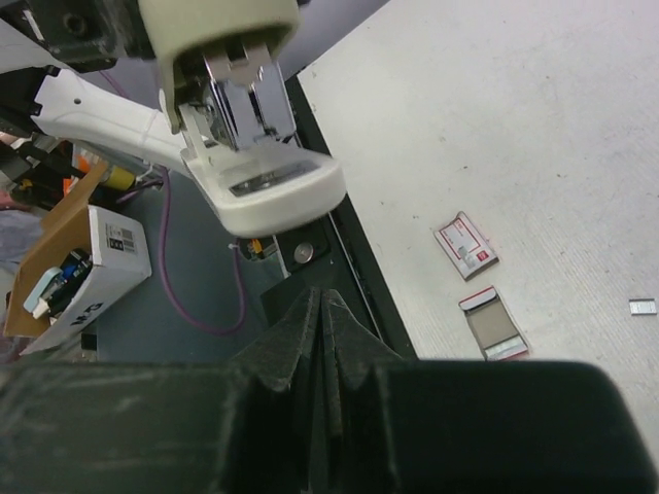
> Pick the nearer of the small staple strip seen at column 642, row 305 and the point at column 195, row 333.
The small staple strip seen at column 642, row 305, I think.
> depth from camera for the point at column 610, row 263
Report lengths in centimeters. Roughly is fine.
Close to 36cm.
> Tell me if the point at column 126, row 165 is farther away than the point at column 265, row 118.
Yep.
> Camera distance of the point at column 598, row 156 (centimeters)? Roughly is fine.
Close to 40cm.
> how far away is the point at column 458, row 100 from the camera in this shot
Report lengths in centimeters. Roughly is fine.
About 50cm from the camera.
